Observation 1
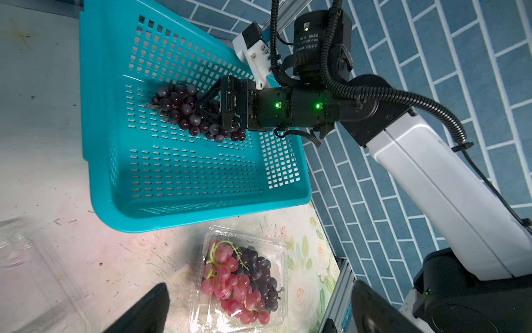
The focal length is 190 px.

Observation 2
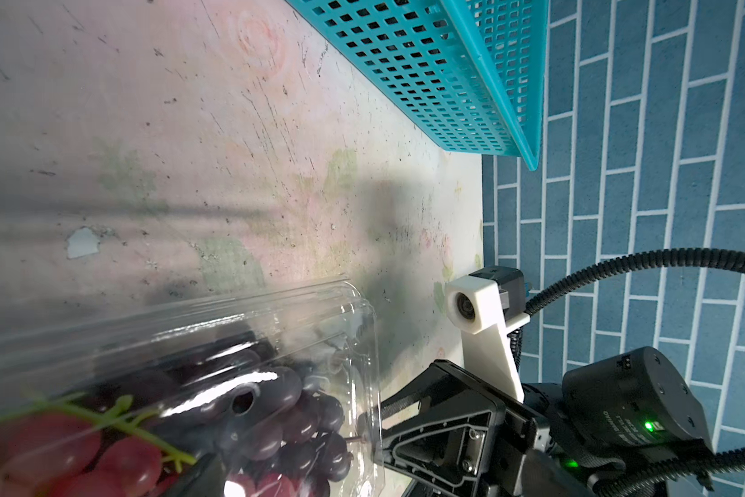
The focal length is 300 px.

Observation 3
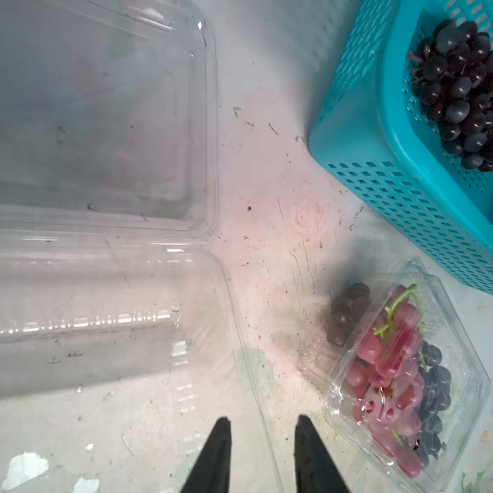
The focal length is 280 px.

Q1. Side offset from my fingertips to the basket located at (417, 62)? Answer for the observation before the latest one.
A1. right 1.2 in

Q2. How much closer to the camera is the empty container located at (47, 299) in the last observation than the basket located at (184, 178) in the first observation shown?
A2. 6.4 in

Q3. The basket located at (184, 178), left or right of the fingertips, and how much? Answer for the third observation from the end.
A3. left 5.0 in

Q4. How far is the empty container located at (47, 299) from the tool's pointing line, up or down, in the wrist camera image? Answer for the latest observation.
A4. up 0.1 in

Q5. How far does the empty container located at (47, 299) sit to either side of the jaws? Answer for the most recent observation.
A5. left 4.7 in

